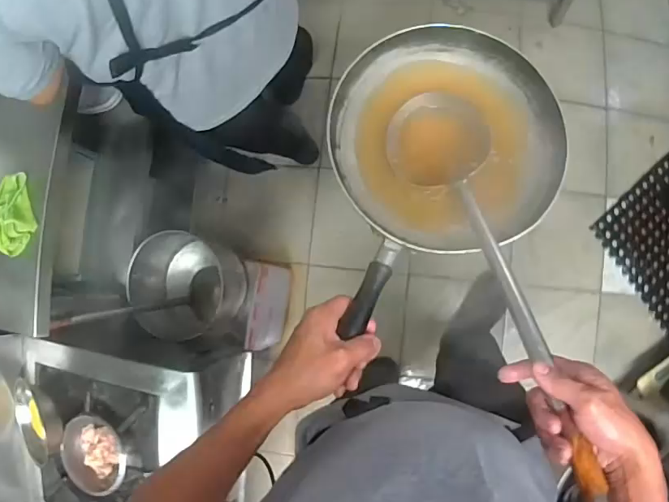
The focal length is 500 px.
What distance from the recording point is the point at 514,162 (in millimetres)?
586

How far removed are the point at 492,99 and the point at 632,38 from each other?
1.268m

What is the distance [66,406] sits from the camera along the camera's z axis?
80.2 centimetres

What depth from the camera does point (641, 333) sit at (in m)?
1.315

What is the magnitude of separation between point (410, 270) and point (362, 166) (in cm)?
87.4

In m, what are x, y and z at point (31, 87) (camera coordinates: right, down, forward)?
(-0.400, -0.214, 0.540)

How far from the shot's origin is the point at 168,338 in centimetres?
98.8

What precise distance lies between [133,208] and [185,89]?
489 mm

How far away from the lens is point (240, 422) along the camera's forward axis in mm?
445

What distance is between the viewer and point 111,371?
2.804ft

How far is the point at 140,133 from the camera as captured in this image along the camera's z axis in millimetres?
1152

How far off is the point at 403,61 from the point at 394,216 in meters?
0.201

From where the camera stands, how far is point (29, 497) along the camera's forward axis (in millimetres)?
816

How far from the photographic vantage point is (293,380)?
1.507ft

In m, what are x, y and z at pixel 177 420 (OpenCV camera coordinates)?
(-0.272, 0.283, 0.787)

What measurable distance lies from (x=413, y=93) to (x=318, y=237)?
0.944m

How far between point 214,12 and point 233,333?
0.734 meters

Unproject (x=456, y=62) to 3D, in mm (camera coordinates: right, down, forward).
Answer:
(154, -247, 605)
